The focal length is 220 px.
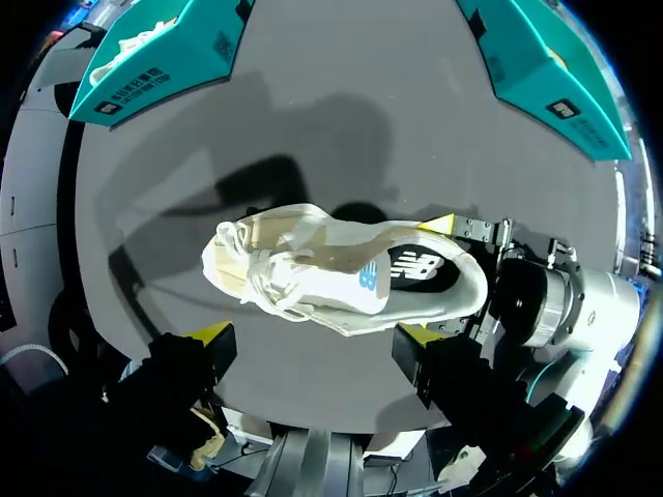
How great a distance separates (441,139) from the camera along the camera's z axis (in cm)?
21.8

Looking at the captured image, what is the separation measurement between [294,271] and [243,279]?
0.219 feet

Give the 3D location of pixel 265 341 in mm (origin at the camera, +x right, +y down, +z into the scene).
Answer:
(-86, 137, 293)

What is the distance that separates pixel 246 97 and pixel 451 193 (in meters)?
0.29

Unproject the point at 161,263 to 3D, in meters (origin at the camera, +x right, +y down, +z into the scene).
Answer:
(-0.275, 0.026, 0.295)

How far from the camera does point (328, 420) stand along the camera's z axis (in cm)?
31.6

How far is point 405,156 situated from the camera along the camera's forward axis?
229 mm

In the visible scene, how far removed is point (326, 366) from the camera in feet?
0.95

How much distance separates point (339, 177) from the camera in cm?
24.2

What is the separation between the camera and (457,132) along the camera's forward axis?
0.21 m

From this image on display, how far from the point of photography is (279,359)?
0.30 metres

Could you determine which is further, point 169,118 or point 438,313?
point 169,118

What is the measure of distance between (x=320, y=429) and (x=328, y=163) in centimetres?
46.4

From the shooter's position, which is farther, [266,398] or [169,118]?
[266,398]

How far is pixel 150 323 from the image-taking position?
0.33 metres

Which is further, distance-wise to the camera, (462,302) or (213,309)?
(213,309)

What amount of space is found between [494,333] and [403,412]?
21.1 centimetres

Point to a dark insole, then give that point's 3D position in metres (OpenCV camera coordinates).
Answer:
[415,271], at (0.094, 0.025, 0.211)
